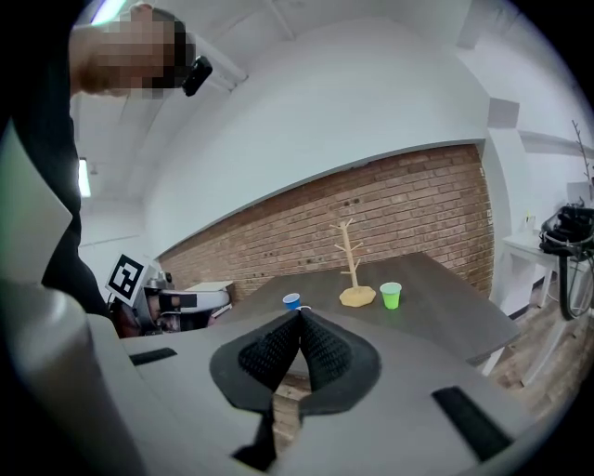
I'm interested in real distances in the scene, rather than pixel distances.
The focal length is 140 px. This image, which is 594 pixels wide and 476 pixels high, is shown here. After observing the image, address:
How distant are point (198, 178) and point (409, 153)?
205.0 centimetres

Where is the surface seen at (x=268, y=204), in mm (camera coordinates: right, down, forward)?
(-278, -318, 1201)

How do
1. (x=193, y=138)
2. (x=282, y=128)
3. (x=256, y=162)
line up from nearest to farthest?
(x=282, y=128)
(x=256, y=162)
(x=193, y=138)

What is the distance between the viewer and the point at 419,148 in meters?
0.64

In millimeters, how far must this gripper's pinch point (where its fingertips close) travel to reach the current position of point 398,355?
382

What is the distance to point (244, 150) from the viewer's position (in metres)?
1.06

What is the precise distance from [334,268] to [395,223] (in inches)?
21.77

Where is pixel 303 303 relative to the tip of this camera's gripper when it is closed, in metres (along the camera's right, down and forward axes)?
(0.026, 0.269, 0.570)

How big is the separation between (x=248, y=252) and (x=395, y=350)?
1.37 meters

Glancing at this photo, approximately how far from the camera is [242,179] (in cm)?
110.9

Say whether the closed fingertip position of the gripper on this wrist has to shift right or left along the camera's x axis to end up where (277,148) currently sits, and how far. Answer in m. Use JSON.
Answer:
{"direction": "left", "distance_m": 0.161}

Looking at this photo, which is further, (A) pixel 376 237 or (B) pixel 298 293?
(A) pixel 376 237

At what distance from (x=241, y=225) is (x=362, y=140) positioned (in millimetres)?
1257

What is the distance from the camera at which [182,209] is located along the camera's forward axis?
62.32 inches

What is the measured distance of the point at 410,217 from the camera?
2.653 ft

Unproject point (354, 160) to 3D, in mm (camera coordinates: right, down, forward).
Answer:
(335, -495, 773)

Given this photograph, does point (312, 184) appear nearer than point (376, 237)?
No

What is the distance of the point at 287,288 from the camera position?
921 mm

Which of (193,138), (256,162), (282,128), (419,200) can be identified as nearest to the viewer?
(419,200)

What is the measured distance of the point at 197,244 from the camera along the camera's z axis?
1.75 meters

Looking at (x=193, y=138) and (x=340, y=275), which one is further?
(x=193, y=138)

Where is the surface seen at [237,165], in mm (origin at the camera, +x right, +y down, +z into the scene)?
(-564, -672, 1109)

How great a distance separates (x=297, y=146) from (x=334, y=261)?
89.7cm

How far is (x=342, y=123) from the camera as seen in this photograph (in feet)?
2.45

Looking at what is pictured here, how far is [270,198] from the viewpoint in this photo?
1.19m

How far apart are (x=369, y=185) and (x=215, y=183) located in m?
1.40

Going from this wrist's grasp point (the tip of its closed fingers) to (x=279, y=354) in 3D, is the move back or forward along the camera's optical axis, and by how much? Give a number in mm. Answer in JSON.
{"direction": "back", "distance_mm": 28}
